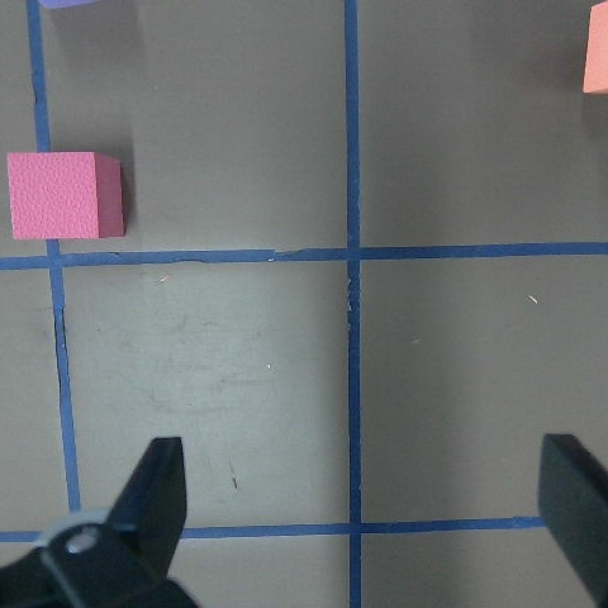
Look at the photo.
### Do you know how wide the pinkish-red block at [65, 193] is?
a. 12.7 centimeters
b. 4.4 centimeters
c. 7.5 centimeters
c. 7.5 centimeters

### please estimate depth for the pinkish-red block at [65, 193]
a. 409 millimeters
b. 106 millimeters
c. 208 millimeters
a. 409 millimeters

